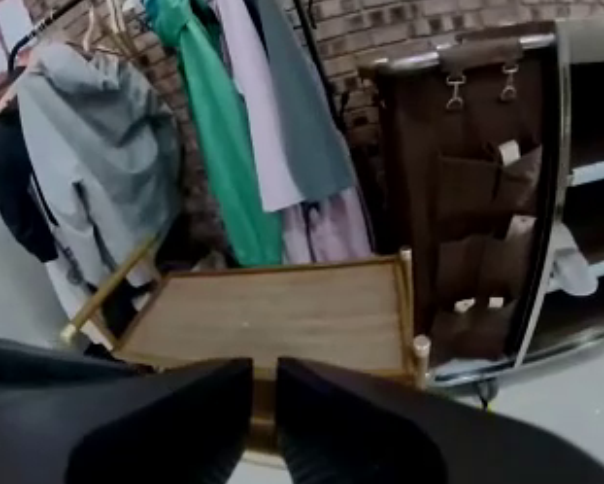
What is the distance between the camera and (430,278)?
0.68 meters

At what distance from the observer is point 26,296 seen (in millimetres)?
1107

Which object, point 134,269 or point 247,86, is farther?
point 134,269

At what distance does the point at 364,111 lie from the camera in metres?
0.93

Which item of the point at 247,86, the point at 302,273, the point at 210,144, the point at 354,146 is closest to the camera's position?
the point at 247,86

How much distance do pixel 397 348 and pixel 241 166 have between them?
46.6 cm

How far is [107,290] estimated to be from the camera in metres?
0.61

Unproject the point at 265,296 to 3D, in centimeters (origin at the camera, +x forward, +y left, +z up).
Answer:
(66.7, 8.4, -12.6)

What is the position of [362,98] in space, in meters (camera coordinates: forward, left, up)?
(0.904, -0.208, 0.474)

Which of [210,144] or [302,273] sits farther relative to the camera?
[302,273]

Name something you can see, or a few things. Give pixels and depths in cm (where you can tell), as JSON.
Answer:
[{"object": "brown pocket hanger", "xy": [484, 197]}, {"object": "table", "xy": [270, 313], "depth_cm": 61.9}, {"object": "slipper", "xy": [575, 271]}]

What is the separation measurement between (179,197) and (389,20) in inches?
38.11

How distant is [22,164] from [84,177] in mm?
312

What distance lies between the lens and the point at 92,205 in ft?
2.20

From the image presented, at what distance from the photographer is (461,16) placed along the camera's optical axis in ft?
2.39

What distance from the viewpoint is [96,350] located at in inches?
54.58

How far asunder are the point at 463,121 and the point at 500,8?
66.9cm

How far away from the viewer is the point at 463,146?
1.665 feet
